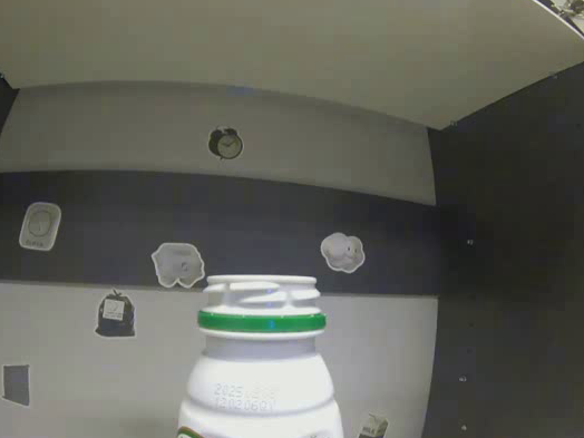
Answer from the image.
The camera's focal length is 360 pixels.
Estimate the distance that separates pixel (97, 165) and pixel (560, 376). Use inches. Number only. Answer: 17.8
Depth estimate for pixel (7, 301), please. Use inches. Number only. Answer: 9.2
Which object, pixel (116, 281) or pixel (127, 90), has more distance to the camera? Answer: pixel (127, 90)
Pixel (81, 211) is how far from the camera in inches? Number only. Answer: 10.9
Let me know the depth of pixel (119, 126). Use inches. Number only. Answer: 12.1
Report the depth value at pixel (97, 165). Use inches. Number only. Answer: 11.5
